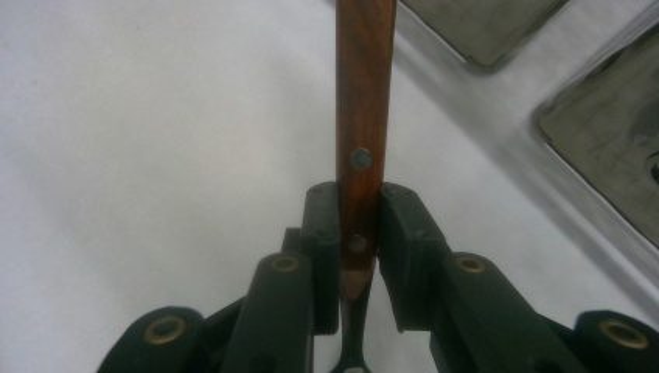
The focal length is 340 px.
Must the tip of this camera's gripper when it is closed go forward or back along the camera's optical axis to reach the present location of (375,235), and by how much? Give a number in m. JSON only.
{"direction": "back", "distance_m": 0.022}

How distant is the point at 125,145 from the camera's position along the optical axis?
16.0cm

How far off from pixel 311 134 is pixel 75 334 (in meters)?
0.138

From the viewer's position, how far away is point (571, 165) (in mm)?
148

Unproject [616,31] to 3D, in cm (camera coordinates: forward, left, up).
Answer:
(15.7, -13.4, 7.2)

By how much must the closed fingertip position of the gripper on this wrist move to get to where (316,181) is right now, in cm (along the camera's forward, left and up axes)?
(4.1, 1.5, 0.9)

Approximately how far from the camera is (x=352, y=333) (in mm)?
96

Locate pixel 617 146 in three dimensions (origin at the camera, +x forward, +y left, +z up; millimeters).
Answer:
(121, -104, 14)

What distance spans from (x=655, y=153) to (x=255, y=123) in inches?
5.93

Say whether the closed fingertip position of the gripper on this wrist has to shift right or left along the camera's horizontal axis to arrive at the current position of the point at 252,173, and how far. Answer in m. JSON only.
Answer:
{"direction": "left", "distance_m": 0.044}

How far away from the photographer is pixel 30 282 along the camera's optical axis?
0.153 meters

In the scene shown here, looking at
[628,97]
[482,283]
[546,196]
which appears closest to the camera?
[482,283]

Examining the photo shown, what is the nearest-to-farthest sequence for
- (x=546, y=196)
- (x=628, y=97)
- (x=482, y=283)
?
(x=482, y=283)
(x=628, y=97)
(x=546, y=196)

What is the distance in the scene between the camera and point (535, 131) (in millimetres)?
152

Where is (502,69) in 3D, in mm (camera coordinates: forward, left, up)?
(157, -81, 55)

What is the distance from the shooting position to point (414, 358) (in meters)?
0.142

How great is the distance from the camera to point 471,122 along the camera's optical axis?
15.4 centimetres

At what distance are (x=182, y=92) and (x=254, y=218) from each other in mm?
71

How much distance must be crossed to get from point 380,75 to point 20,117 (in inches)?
7.27

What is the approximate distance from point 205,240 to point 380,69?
0.114 metres

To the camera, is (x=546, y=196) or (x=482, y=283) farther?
(x=546, y=196)

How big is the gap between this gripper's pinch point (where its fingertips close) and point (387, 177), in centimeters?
4.5

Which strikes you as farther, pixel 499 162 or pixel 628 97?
pixel 499 162

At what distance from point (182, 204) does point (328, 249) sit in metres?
0.109

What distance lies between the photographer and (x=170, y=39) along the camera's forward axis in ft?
0.546

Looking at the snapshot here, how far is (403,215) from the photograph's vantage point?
7.7 centimetres

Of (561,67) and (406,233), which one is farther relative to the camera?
(561,67)
